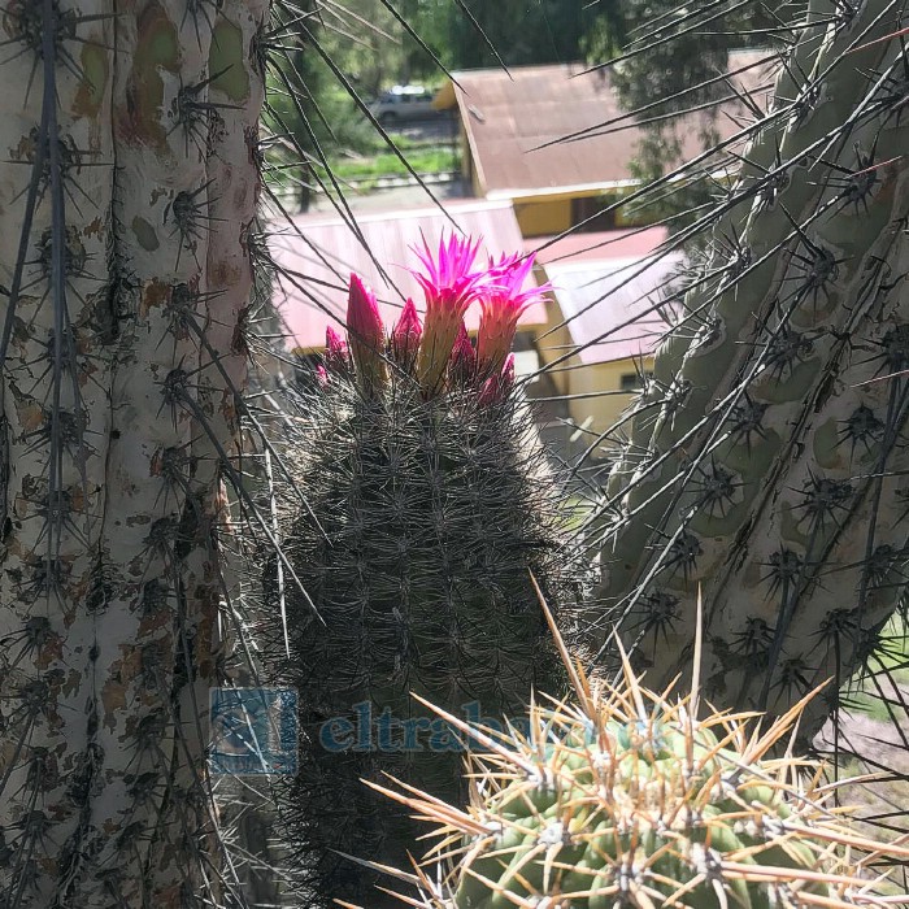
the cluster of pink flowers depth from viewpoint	481 mm
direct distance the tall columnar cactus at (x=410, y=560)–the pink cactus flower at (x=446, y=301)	83 mm
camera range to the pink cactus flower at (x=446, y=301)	478 mm
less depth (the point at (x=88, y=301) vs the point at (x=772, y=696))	the point at (x=88, y=301)
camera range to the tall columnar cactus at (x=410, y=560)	472 mm
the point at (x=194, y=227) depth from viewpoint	424 mm
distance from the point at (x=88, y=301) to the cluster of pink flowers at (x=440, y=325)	118 mm
